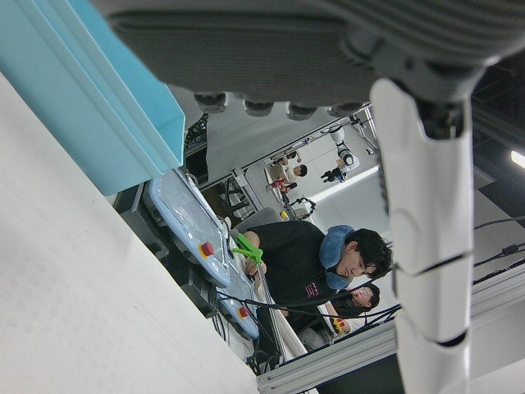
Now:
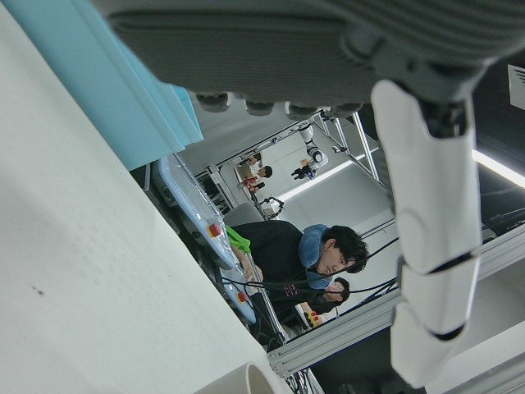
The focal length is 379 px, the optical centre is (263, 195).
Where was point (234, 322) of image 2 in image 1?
[216, 348]
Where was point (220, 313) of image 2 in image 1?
[199, 339]
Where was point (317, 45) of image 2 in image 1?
on the gripper
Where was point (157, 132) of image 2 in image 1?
[133, 159]
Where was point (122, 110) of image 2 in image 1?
[97, 138]
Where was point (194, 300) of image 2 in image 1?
[166, 329]
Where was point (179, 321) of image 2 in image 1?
[137, 356]
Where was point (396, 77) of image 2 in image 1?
on the gripper
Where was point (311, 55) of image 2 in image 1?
on the gripper
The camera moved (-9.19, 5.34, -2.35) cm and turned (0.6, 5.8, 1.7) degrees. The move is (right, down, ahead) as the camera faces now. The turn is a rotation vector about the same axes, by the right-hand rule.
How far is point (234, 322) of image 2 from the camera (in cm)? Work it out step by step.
Match in image 1: (216, 348)
Lens distortion: small
Corrected for the turn = (216, 348) rotated by (-0.6, -5.8, -1.7) degrees = (181, 357)
Parallax in x = 181 - 234 = -53 px
Pixels from centre = 181 - 263 = -82 px
Depth = (focal length * move right - pixels from centre * move ahead) / parallax = (379 * (-9.19) - (-82) * (-2.35)) / (-53) = (-3483.01 - 192.7) / (-53) = -3675.71 / (-53) = 69.4 cm
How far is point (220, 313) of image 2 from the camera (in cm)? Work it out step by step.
Match in image 1: (199, 339)
Lens distortion: small
Corrected for the turn = (199, 339) rotated by (-0.6, -5.8, -1.7) degrees = (163, 349)
Parallax in x = 163 - 220 = -57 px
Pixels from centre = 163 - 263 = -100 px
Depth = (focal length * move right - pixels from centre * move ahead) / parallax = (379 * (-9.19) - (-100) * (-2.35)) / (-57) = (-3483.01 - 235) / (-57) = -3718.01 / (-57) = 65.2 cm
